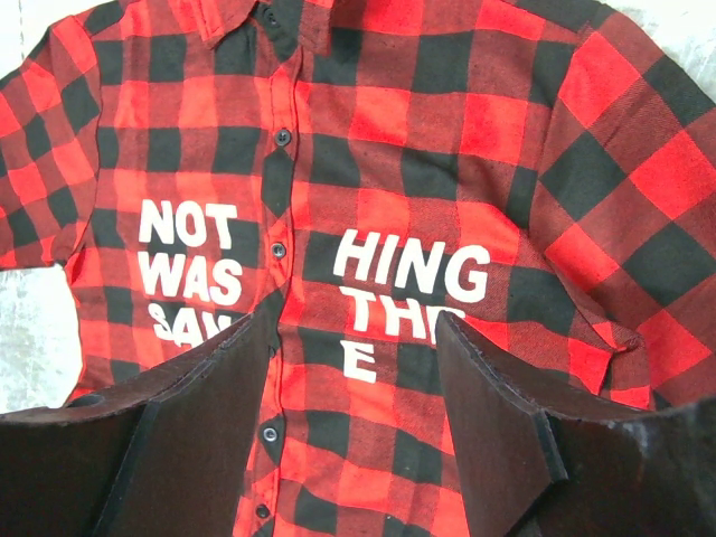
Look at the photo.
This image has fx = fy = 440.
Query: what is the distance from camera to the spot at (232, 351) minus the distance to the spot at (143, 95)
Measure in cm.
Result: -25.9 centimetres.
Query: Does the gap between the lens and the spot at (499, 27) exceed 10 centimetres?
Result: Yes.
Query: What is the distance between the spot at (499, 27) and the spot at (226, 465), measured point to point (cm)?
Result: 26.7 centimetres.
